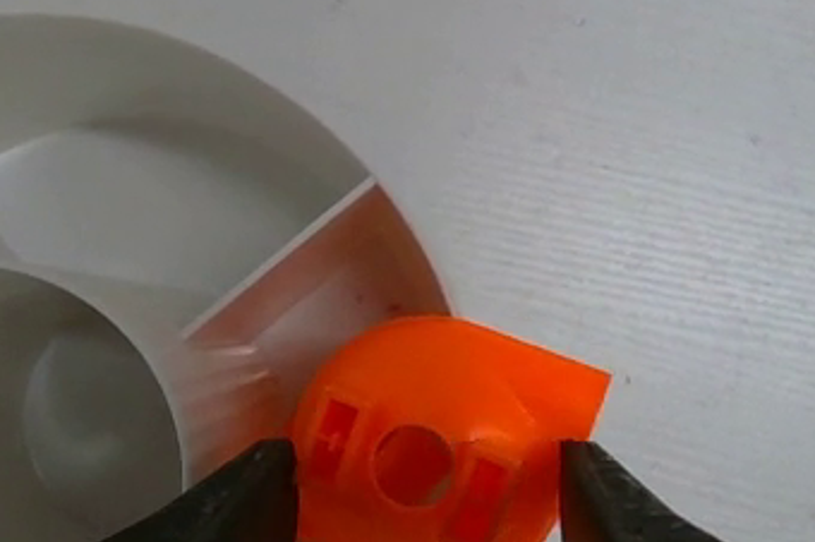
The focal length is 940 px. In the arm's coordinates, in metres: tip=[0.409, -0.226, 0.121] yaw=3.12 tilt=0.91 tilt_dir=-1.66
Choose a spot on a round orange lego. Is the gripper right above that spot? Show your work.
Round orange lego: at (447, 454)
Where the gripper would land: (420, 460)
Offset right in the image ≈ 0.003 m
Offset up in the image ≈ 0.001 m
Image right, in the arm's axes = (cos(yaw), sin(yaw)) = (cos(3.12), sin(3.12)) = (-1.000, 0.022)
Image up, in the arm's axes = (-sin(yaw), cos(yaw)) = (-0.022, -1.000)
Move = offset right * image right + offset up * image up = 0.003 * (-1.000, 0.022) + 0.001 * (-0.022, -1.000) = (-0.003, -0.001) m
New position = tip + move = (0.409, -0.226) + (-0.003, -0.001) = (0.406, -0.227) m
Distance to move = sqrt((-0.003)^2 + (-0.001)^2) = 0.003 m
Lined up (within 0.02 m)? 0.003 < 0.02, so yes
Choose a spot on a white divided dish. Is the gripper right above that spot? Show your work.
White divided dish: at (44, 39)
Where the gripper would land: (420, 460)
Offset right in the image ≈ -0.064 m
Offset up in the image ≈ 0.071 m
Image right, in the arm's axes = (cos(yaw), sin(yaw)) = (cos(3.12), sin(3.12)) = (-1.000, 0.022)
Image up, in the arm's axes = (-sin(yaw), cos(yaw)) = (-0.022, -1.000)
Move = offset right * image right + offset up * image up = -0.064 * (-1.000, 0.022) + 0.071 * (-0.022, -1.000) = (0.062, -0.072) m
New position = tip + move = (0.409, -0.226) + (0.062, -0.072) = (0.471, -0.298) m
Distance to move = sqrt(0.062^2 + (-0.072)^2) = 0.095 m
Lined up (within 0.02 m)? 0.095 >= 0.02, so no
